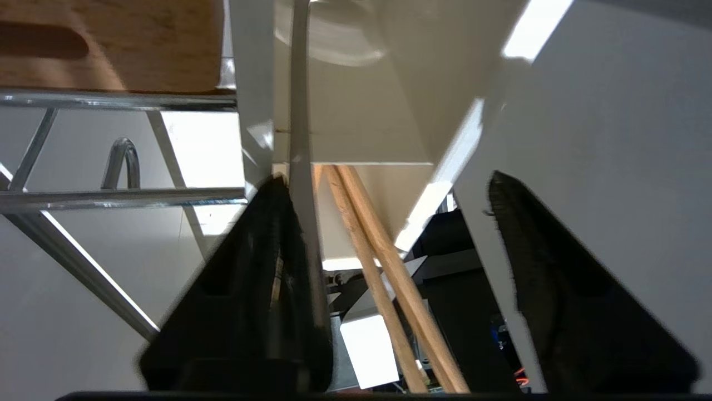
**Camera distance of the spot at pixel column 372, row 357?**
44.7 cm

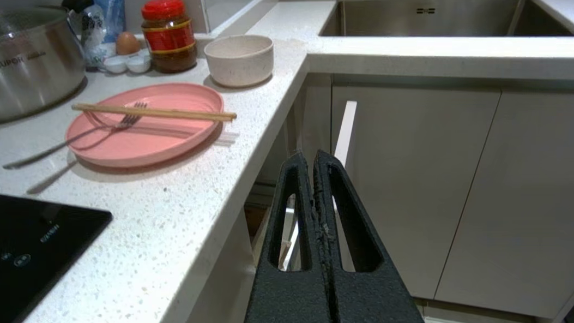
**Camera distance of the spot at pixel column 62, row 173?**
41.4 cm

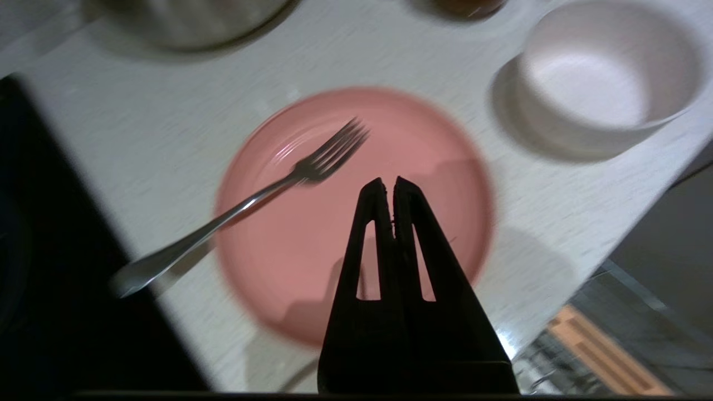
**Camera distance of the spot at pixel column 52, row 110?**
34.6 cm

